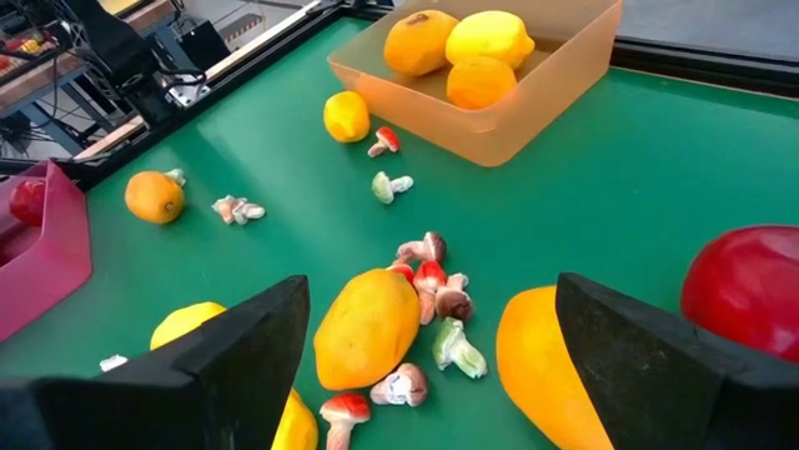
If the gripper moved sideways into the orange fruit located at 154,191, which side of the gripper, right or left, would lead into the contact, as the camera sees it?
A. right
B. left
B
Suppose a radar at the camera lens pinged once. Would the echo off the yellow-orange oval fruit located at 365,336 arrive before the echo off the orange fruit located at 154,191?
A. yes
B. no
A
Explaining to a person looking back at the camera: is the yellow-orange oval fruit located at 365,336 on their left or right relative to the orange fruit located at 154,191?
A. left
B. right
A
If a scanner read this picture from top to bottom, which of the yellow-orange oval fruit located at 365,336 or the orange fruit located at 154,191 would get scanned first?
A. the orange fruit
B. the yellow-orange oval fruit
A
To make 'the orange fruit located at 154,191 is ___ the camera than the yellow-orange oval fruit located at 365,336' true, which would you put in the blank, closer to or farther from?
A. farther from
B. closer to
A
